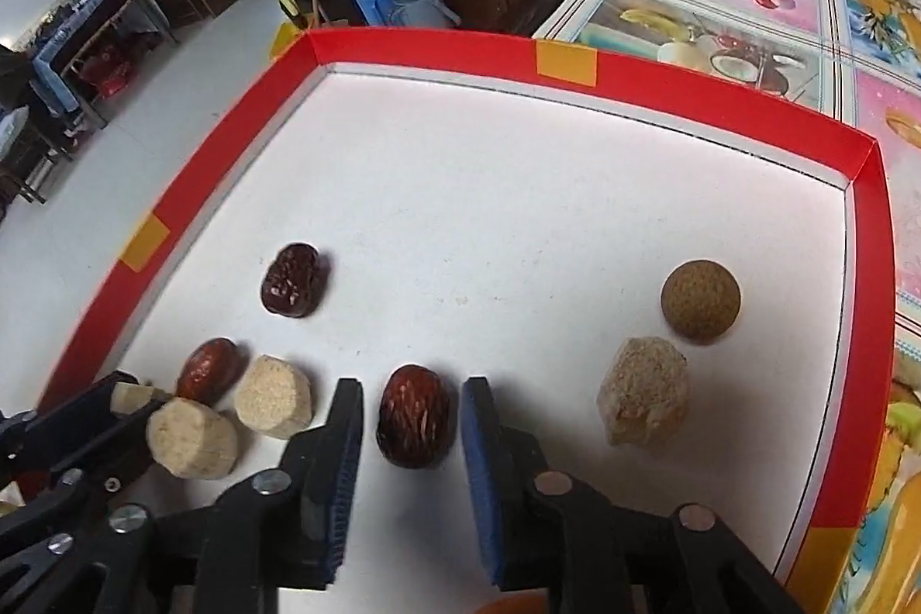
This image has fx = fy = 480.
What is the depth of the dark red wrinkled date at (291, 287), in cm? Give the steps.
True size ≈ 2.5 cm
Endpoints: (285, 315), (303, 244)
Size in the image = √((303 - 285)² + (315 - 244)²) = 73 px
Distance = focal length · true size / size in the image = 480 · 2.5 / 73 = 16.4 cm
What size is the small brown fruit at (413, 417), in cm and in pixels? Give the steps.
True size ≈ 2.8 cm
Endpoints: (413, 364), (413, 467)
Size in the image = 467 - 364 = 103 px
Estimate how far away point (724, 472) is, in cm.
10.0
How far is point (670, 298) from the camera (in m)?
0.116
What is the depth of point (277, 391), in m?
0.136
